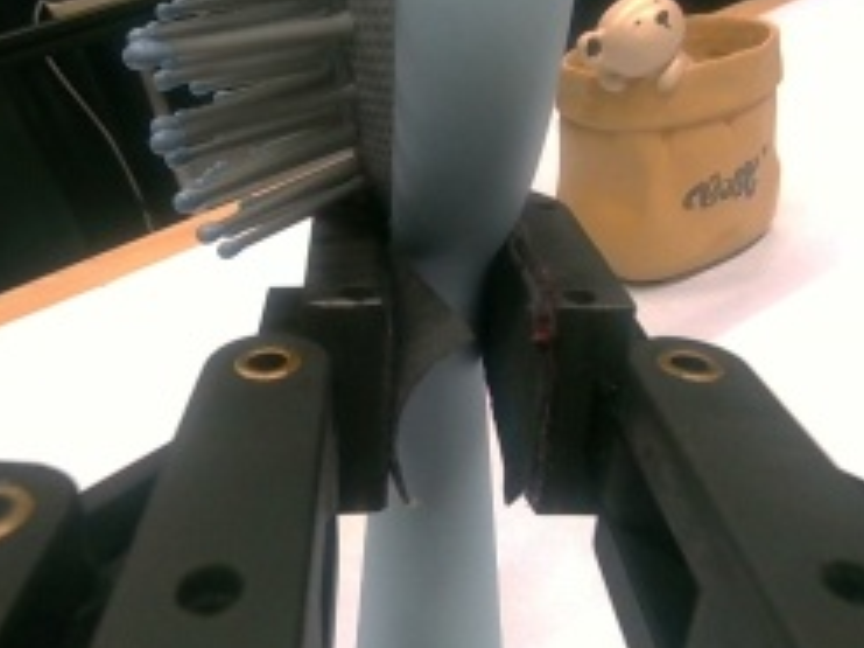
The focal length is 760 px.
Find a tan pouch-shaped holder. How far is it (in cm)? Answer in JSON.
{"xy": [669, 166], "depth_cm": 25.7}
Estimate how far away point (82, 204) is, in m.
1.532
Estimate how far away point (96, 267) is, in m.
0.456
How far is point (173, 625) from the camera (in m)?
0.049
